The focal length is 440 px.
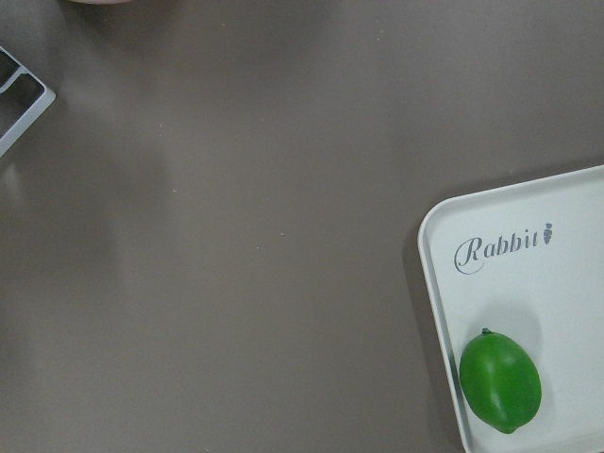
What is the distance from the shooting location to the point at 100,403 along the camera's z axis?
0.329 m

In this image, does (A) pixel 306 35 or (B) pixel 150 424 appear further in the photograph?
(A) pixel 306 35

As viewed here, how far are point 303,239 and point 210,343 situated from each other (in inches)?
4.24

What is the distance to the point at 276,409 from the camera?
33.9cm

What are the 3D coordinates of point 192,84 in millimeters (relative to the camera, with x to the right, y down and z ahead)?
(-87, -114, 346)

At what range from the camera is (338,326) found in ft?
1.133

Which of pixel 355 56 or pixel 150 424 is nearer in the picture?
pixel 150 424

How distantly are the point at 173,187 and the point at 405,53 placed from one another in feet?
0.712

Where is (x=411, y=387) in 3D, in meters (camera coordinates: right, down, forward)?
(0.086, 0.125, 0.347)

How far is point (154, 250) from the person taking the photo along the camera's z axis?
0.337 metres

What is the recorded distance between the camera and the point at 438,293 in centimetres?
35.1

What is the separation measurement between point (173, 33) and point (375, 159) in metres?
0.189

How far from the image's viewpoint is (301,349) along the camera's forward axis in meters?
0.342

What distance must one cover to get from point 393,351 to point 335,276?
0.247 ft

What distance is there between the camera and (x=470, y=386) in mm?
322

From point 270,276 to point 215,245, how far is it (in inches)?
1.93

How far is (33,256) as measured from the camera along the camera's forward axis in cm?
33.0

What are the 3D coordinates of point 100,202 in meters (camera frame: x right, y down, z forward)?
(-0.155, -0.020, 0.336)

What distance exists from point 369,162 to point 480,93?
0.365 feet

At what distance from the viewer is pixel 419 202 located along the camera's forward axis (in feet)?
1.165
